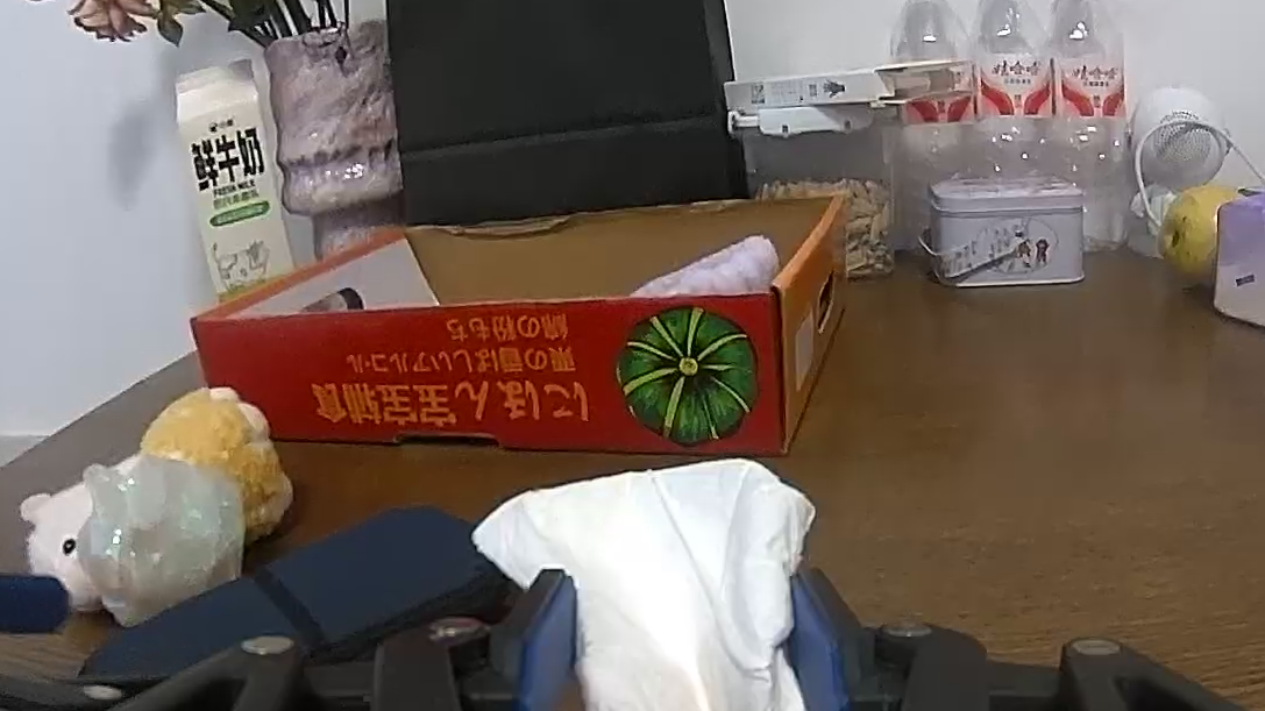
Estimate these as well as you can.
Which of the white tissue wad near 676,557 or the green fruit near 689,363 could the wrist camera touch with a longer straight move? the green fruit
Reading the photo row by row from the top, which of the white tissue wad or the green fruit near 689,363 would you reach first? the green fruit
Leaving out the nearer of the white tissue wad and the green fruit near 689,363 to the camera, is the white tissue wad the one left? no
